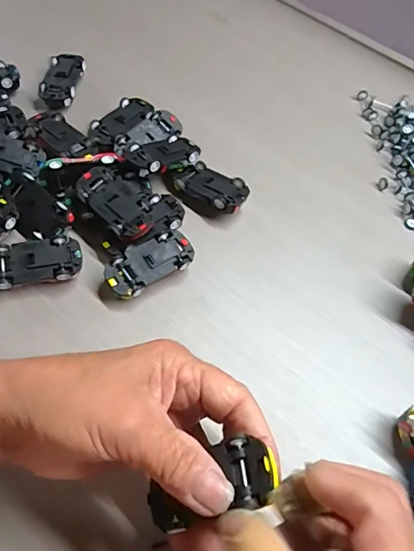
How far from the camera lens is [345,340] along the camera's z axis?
0.32m

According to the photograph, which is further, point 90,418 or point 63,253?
point 63,253

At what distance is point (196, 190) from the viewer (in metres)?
0.36

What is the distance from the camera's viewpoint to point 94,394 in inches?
7.46

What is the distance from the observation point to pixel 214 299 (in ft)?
1.07

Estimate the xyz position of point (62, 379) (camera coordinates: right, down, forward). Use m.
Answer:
(-0.062, 0.045, 0.195)

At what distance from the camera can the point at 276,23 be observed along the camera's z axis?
0.52 meters

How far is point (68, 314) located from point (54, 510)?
118mm

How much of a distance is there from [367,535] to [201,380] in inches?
3.55

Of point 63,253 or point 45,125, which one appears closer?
point 63,253

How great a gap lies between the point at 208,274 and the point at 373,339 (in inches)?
5.00

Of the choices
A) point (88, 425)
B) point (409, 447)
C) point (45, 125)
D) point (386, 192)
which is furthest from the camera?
point (386, 192)

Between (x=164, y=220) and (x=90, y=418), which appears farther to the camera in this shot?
(x=164, y=220)

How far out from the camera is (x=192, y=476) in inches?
7.62

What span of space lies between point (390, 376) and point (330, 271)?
0.09m

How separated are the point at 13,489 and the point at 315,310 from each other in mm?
222

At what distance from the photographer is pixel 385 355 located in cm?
32.1

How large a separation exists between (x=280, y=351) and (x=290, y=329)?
19 mm

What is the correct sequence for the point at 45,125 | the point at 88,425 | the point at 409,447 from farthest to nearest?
the point at 45,125
the point at 409,447
the point at 88,425

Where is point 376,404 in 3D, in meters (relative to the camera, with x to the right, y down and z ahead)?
(0.112, 0.085, 0.301)

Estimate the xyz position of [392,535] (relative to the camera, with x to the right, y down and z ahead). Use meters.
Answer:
(0.065, 0.091, 0.162)

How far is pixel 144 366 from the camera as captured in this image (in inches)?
8.26

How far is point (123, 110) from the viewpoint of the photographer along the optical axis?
389 mm
